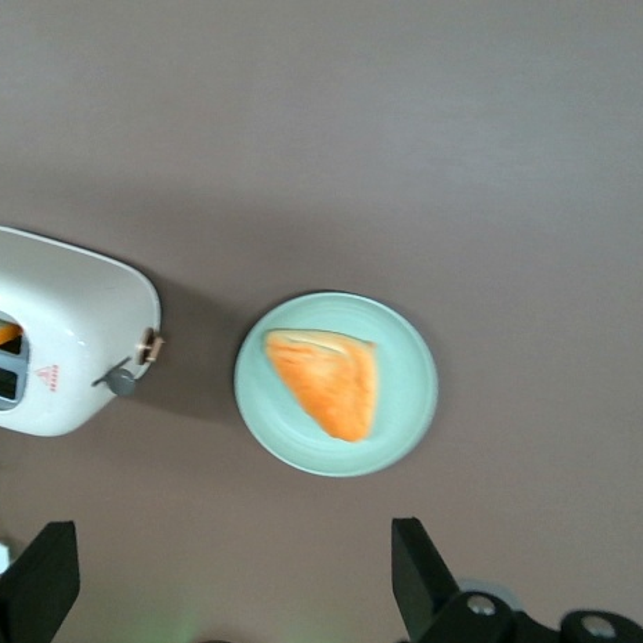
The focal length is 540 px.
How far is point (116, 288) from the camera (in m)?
0.49
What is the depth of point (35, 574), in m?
0.11
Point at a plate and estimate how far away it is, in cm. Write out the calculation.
Position in the image: (289, 434)
Edge pixels: (235, 384), (437, 384)
Span in the image = 437 - 235 = 202 px
True span: about 20.4 cm
Depth = focal length * true span / span in the image = 540 * 20.4 / 202 = 54.5 cm
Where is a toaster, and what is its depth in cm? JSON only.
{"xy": [83, 310], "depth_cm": 43.0}
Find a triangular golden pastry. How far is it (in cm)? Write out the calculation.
Position in the image: (327, 367)
Edge pixels: (318, 423), (322, 331)
Span in the image = sqrt((322 - 318)^2 + (423 - 331)^2) = 92 px
True span: about 9.4 cm
Depth = focal length * true span / span in the image = 540 * 9.4 / 92 = 55.2 cm
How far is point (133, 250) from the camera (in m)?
0.55
